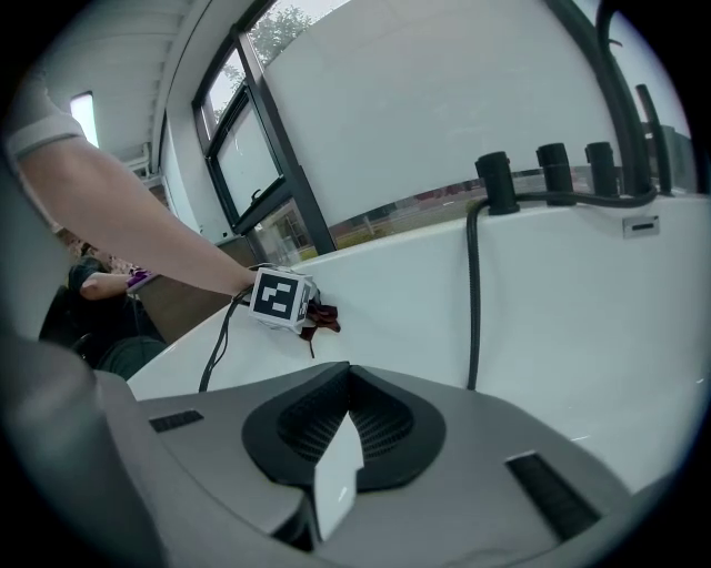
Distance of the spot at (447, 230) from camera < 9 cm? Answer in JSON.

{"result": false}

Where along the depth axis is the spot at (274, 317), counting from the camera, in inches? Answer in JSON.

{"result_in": 7.5}

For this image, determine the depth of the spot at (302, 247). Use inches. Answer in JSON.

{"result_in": 44.2}

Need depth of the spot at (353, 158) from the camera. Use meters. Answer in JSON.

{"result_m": 0.675}

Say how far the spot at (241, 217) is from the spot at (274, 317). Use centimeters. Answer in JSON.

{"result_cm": 142.0}

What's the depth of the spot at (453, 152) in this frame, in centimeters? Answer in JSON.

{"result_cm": 49.2}

